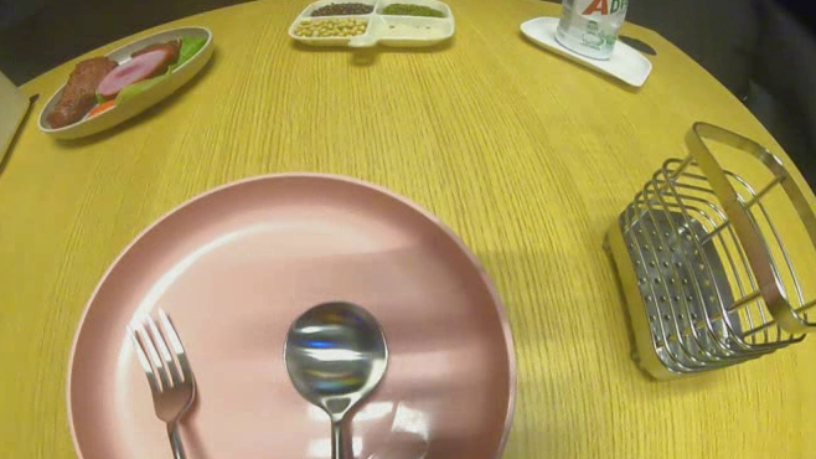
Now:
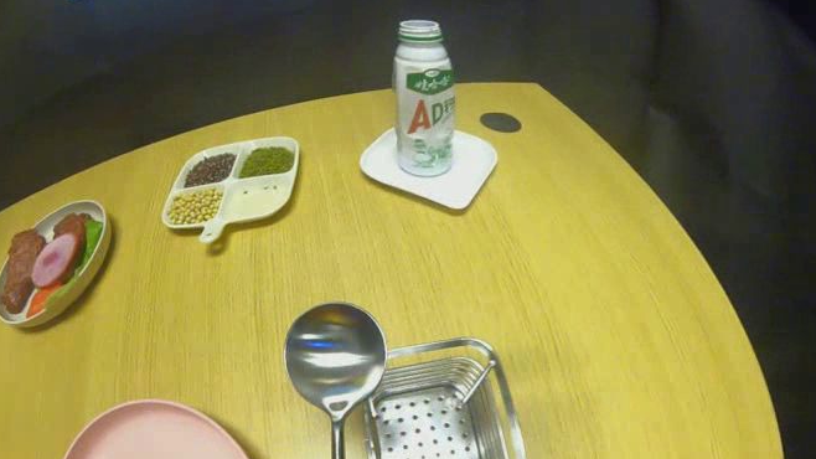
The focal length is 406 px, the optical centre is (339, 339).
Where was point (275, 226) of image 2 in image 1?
[430, 55]
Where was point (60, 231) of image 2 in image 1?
[142, 52]
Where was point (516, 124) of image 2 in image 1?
[652, 51]
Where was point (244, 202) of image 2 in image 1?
[392, 32]
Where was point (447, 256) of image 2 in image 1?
[633, 122]
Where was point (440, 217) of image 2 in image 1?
[613, 88]
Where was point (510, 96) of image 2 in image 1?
[642, 34]
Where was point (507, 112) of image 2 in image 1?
[643, 41]
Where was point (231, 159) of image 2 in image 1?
[368, 6]
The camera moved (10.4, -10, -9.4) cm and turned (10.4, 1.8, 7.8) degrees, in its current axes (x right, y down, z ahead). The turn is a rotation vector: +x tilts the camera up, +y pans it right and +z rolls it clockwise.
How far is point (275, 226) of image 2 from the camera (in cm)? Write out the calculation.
In image 1: (430, 55)
Lens distortion: too large to triangulate
Depth ≈ 39.8 cm
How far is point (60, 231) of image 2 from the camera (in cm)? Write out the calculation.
In image 1: (142, 52)
Lens distortion: too large to triangulate
Depth ≈ 43.2 cm
